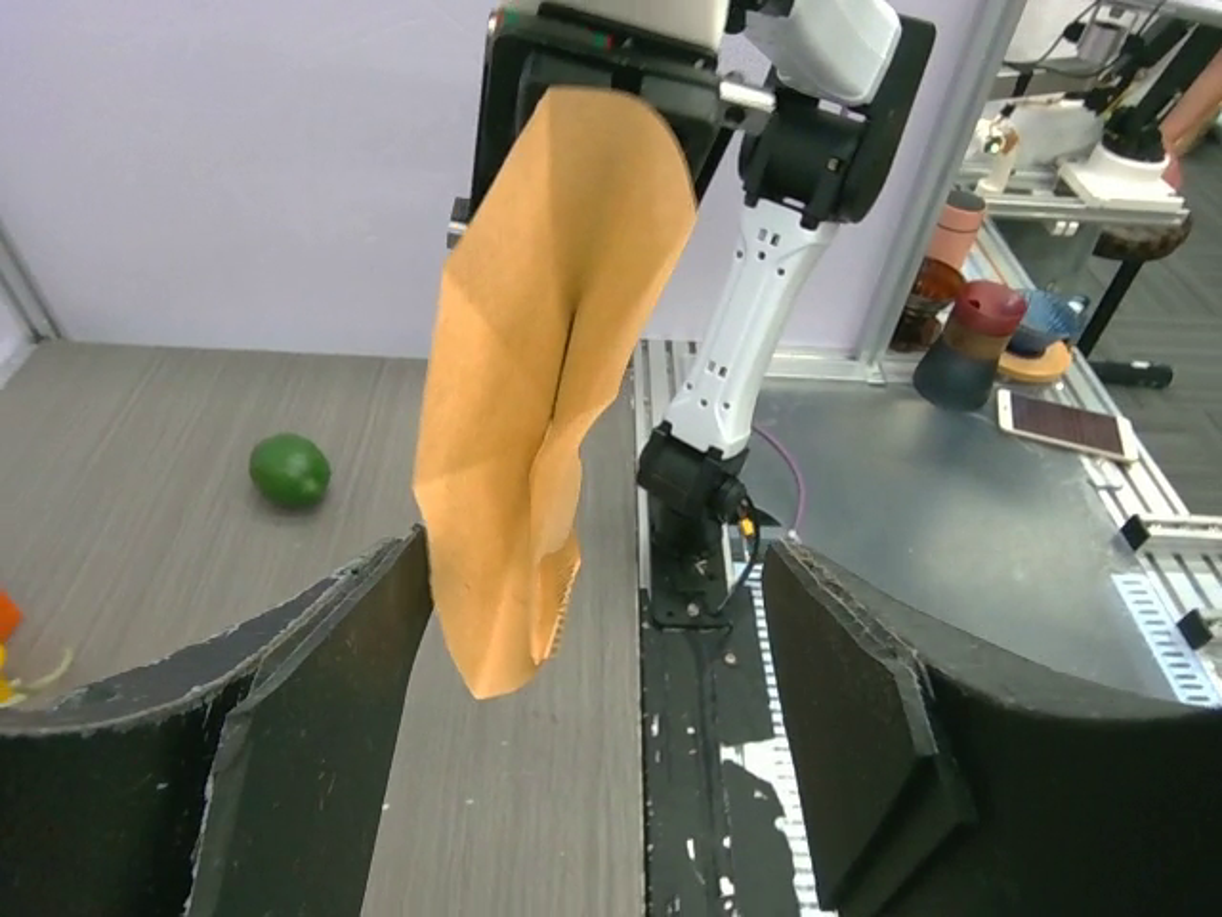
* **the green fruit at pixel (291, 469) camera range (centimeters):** 69.5
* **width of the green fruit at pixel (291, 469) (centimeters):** 7.2
